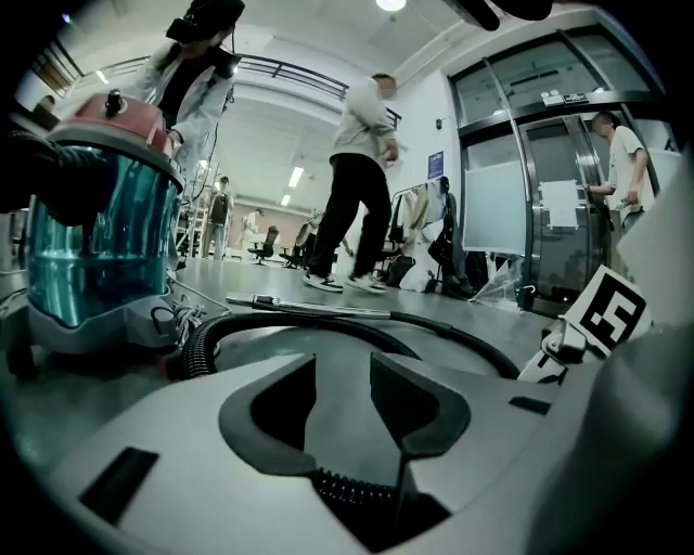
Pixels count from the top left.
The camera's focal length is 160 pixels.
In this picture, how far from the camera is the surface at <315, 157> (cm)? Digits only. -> 330.4
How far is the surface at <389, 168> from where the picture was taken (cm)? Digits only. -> 306.7
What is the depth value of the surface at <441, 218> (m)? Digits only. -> 1.802
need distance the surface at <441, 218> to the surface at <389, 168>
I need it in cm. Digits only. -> 201.8
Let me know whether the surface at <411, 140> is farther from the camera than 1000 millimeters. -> Yes
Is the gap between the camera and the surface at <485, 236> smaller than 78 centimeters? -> No
